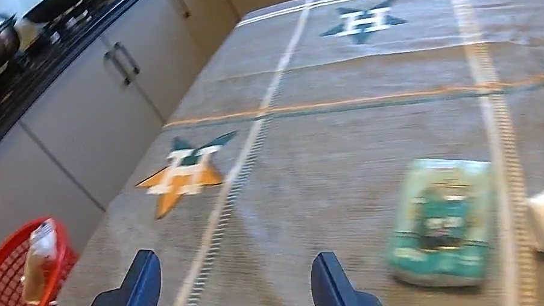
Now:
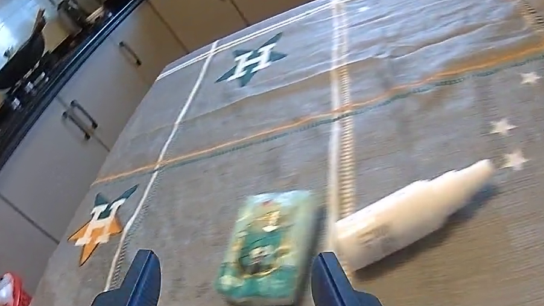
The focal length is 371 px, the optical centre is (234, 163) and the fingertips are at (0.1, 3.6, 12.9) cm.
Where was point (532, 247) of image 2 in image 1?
out of view
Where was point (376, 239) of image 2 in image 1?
out of view
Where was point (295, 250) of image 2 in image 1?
[484, 225]
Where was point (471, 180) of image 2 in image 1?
out of view
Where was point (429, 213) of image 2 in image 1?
out of view
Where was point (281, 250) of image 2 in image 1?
[468, 223]
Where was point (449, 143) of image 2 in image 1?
out of view
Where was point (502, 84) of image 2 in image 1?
out of view
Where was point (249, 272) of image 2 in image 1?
[432, 245]
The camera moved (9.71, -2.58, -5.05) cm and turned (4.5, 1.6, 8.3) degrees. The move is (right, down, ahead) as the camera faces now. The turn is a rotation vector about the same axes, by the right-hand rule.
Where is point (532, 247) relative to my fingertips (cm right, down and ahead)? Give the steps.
Match in image 1: out of view, so can't triangulate
Depth by eye ≈ 14.3 cm
Right of the camera ≈ 15.6 cm
Down from the camera ≈ 4.4 cm
From the fingertips = (right, down, depth) − fingertips = (15.6, 4.4, 14.3) − (0.1, 3.6, 12.9) = (15.5, 0.8, 1.4) cm
Would the fingertips close on that exact spot? no
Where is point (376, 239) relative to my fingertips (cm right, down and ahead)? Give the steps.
Match in image 1: out of view, so can't triangulate
Depth by eye ≈ 18.1 cm
Right of the camera ≈ 7.4 cm
Down from the camera ≈ 4.0 cm
From the fingertips = (right, down, depth) − fingertips = (7.4, 4.0, 18.1) − (0.1, 3.6, 12.9) = (7.3, 0.4, 5.2) cm
Would the fingertips close on that exact spot? no
